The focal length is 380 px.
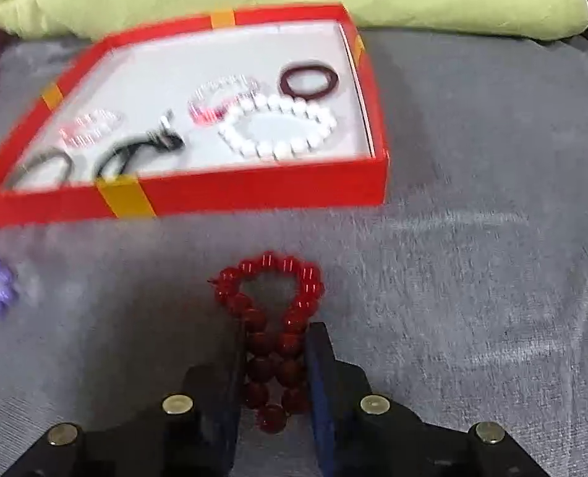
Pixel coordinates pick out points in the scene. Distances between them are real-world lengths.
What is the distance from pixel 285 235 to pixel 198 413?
108mm

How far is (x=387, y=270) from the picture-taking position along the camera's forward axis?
0.521 feet

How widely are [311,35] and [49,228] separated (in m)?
0.29

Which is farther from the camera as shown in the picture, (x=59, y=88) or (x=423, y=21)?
(x=423, y=21)

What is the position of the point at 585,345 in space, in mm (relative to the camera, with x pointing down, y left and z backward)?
(46, -127, -124)

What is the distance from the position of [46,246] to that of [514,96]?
0.36m

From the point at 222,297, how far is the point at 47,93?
0.27m

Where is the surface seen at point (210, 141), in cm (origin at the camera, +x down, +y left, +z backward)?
(-6.0, 5.1, -22.4)

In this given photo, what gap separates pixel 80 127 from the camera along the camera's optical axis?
0.26 meters

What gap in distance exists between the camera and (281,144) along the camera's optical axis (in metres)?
0.20

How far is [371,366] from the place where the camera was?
13.3cm

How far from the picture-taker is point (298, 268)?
0.523 ft

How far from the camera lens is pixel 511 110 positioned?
245 mm

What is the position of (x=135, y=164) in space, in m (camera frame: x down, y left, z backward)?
(-0.046, 0.099, -0.219)

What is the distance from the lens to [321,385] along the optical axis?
9.1 centimetres

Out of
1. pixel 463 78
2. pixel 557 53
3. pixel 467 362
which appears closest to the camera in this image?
pixel 467 362

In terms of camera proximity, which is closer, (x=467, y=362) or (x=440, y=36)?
(x=467, y=362)

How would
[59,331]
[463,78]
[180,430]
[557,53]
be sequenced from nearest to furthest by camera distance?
1. [180,430]
2. [59,331]
3. [463,78]
4. [557,53]

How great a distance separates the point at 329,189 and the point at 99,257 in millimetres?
120

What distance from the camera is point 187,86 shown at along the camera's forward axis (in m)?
0.28

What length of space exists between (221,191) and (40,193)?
10.8 centimetres

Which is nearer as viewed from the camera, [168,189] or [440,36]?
[168,189]

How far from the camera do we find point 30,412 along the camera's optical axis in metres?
0.12
